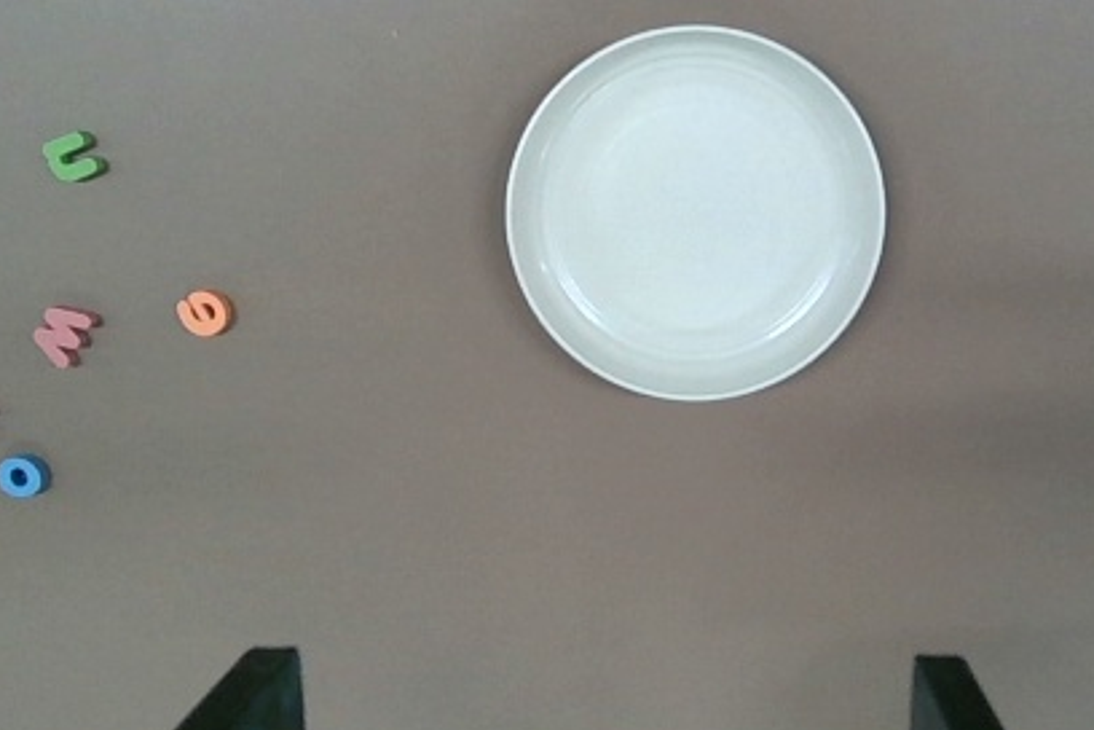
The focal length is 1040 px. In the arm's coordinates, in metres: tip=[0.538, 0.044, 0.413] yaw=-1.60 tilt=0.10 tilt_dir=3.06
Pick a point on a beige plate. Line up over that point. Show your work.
Beige plate: pixel (698, 216)
Spot straight below the gripper: (660, 249)
Error right in the picture ≈ 0.020 m
Error up in the picture ≈ 0.019 m
Picture right, in the arm's axes = (cos(yaw), sin(yaw)) = (cos(-1.60), sin(-1.60)) = (-0.029, -1.000)
Picture up, in the arm's axes = (-sin(yaw), cos(yaw)) = (1.000, -0.029)
Move = error right * picture right + error up * picture up = 0.020 * (-0.029, -1.000) + 0.019 * (1.000, -0.029) = (0.018, -0.021) m
New position = tip + move = (0.538, 0.044) + (0.018, -0.021) = (0.556, 0.023) m
Length of the move = sqrt(0.018^2 + (-0.021)^2) = 0.028 m
Lined up before the move (within 0.02 m)? 0.028 >= 0.02, so no
